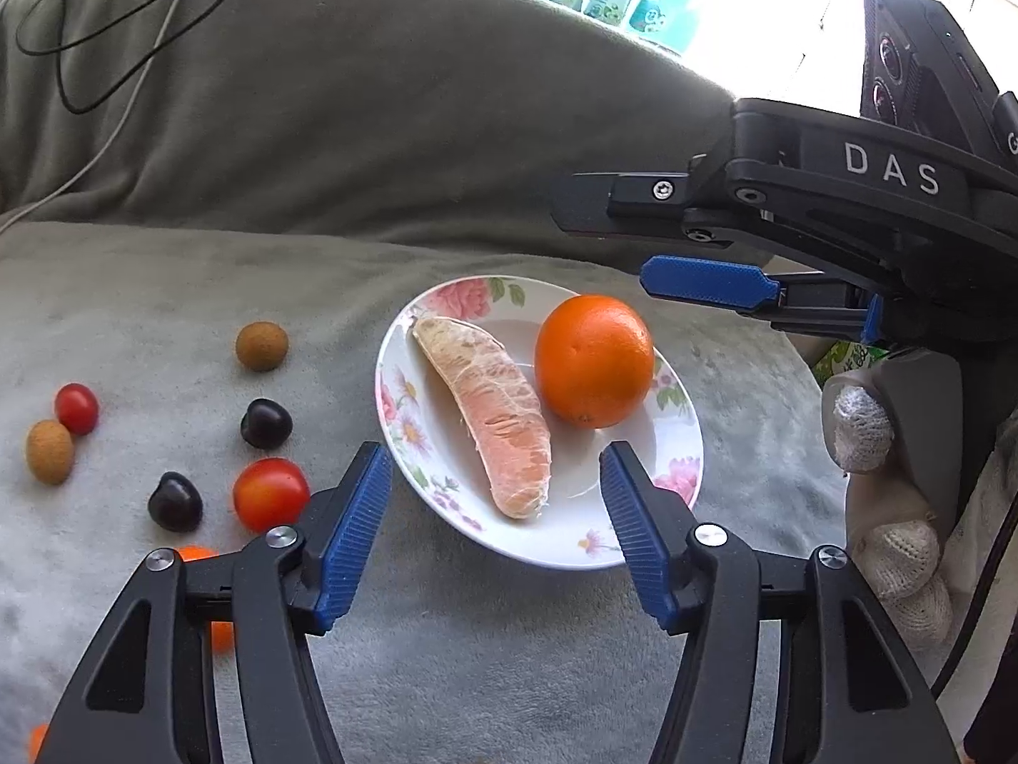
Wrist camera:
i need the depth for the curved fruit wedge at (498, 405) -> 20.6 cm
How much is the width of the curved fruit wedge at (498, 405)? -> 3.6 cm
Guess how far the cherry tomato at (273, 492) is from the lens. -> 14.4 cm
